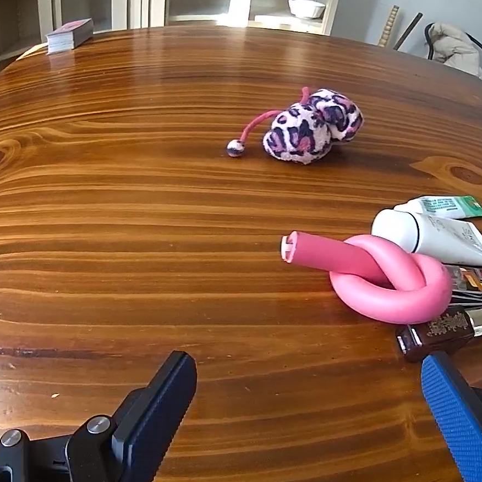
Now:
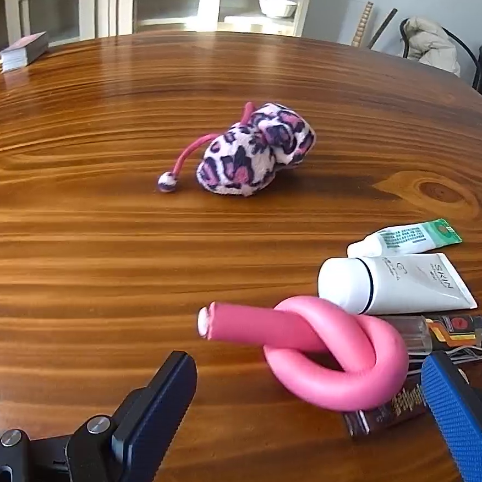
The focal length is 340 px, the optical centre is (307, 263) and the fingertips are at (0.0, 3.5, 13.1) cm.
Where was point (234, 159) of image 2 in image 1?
[299, 130]
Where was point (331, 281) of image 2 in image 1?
[384, 228]
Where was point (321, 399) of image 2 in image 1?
[378, 313]
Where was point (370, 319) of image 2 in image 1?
[419, 255]
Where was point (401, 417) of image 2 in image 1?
[447, 335]
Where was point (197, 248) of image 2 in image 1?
[266, 202]
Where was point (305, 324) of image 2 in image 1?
[367, 254]
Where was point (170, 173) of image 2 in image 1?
[238, 140]
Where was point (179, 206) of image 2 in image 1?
[246, 168]
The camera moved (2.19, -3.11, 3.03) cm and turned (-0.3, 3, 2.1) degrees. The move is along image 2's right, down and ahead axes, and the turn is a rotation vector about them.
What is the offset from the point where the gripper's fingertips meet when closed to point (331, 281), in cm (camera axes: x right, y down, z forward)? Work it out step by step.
Match in image 1: (384, 228)
Lens distortion: small
With the camera's turn undone = (384, 228) rotated by (0.3, -3, -2.1) degrees = (364, 224)
Disparity in y = 224 - 281 = -57 px
Pixels from centre = 224 - 263 = -39 px
Depth = (focal length * move down - pixels from centre * move ahead) / disparity = (340 * (-3.11) - (-39) * 3.03) / (-57) = (-1057.4 - (-118.17)) / (-57) = -939.23 / (-57) = 16.5 cm
Right of the camera = (x - centre x) * depth / focal length = (331 - 307) * 16.5 / 340 = 1.2 cm
Down from the camera = (y - centre y) * depth / focal length = (281 - 263) * 16.5 / 340 = 0.9 cm
From the fingertips = (right, down, depth) - fingertips = (1.2, 0.9, 16.5) - (0.0, 3.5, 13.1) = (1.2, -2.6, 3.4) cm
Would the fingertips close on that exact spot? no
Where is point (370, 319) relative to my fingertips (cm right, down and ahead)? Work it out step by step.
Match in image 1: (419, 255)
Lens distortion: small
With the camera's turn undone = (419, 255) rotated by (0.3, -3, -2.1) degrees = (399, 250)
Disparity in y = 250 - 319 = -69 px
Pixels from centre = 250 - 263 = -13 px
Depth = (focal length * move down - pixels from centre * move ahead) / disparity = (340 * (-3.11) - (-13) * 3.03) / (-69) = (-1057.4 - (-39.39)) / (-69) = -1018.01 / (-69) = 14.8 cm
Right of the camera = (x - centre x) * depth / focal length = (370 - 307) * 14.8 / 340 = 2.7 cm
Down from the camera = (y - centre y) * depth / focal length = (319 - 263) * 14.8 / 340 = 2.4 cm
From the fingertips = (right, down, depth) - fingertips = (2.7, 2.4, 14.8) - (0.0, 3.5, 13.1) = (2.7, -1.1, 1.7) cm
Would the fingertips close on that exact spot? no
